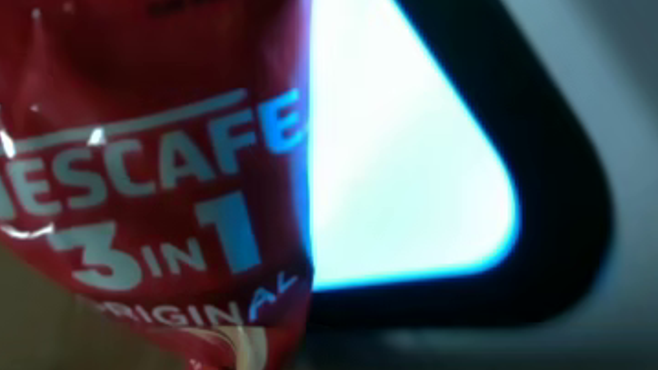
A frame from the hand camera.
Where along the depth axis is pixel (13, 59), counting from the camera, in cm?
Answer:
About 6.5 cm
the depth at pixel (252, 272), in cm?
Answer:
About 7.8 cm
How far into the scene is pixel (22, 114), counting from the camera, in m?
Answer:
About 0.066 m
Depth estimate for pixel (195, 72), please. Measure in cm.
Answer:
About 6.7 cm
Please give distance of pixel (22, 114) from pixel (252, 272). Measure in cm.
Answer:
About 3.5 cm
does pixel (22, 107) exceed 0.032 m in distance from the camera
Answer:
Yep
